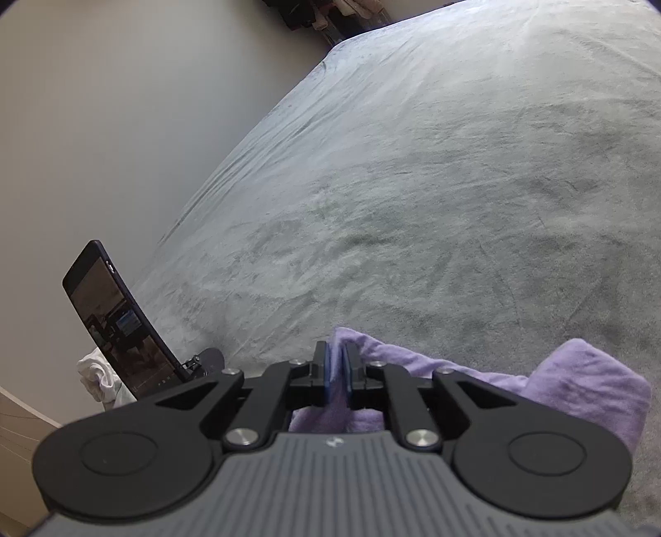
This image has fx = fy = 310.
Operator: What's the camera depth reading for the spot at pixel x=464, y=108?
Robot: Close to 30.5 cm.
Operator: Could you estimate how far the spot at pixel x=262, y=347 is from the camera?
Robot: That's 27.0 cm.
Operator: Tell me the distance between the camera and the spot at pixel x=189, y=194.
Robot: Somewhere near 145.0 cm.
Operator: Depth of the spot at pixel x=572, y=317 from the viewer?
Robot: 12.8 cm or so.
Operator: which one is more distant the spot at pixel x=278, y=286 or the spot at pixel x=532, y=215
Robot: The spot at pixel x=278, y=286 lies farther out.
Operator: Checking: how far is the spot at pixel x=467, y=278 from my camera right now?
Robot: 18.7 cm from the camera.
